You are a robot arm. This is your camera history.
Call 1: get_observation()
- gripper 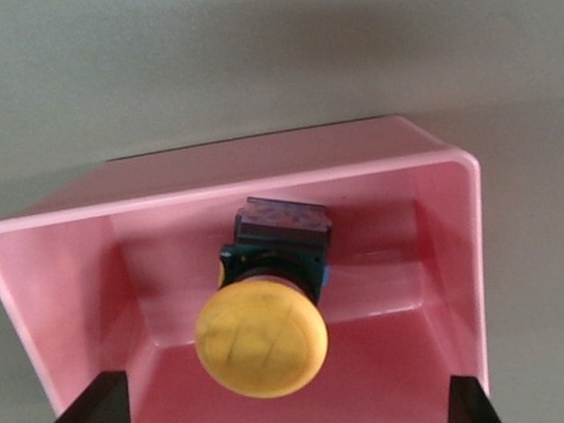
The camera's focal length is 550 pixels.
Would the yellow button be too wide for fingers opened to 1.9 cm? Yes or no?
yes
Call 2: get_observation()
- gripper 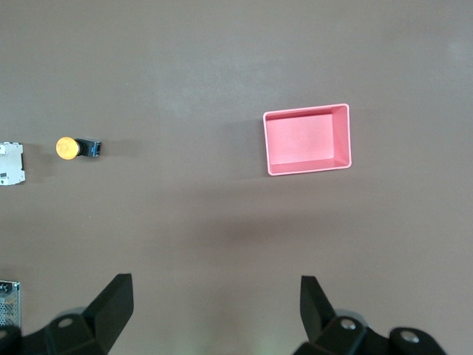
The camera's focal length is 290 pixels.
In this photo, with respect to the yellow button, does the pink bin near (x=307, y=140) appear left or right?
right
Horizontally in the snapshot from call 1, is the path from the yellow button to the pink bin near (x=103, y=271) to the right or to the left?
left
